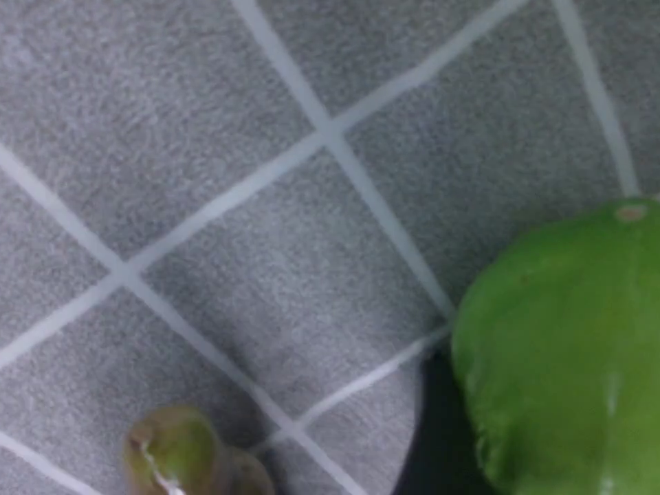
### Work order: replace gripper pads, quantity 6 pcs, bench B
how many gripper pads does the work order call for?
6 pcs

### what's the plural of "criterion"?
The plural of "criterion" is "criteria".

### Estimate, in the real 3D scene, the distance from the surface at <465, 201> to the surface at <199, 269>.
5 centimeters or so.

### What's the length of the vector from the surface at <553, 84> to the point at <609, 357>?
I'd say 5 centimeters.

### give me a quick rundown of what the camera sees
A grey surface with pale crossing lines fills most of the view. A large, smooth green item that looks like produce is cut off at the right edge, and a smaller greenish-brown lumpy item is at the bottom left. The picture is a bit blurry.

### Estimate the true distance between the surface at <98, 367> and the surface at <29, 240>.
approx 3 centimeters

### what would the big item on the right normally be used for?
It looks like a fruit or vegetable, so most likely for eating.

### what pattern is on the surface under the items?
It has pale lines crossing to form a grid of large squares or diamonds.

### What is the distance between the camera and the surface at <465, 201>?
The surface at <465, 201> sits about 11 centimeters away.

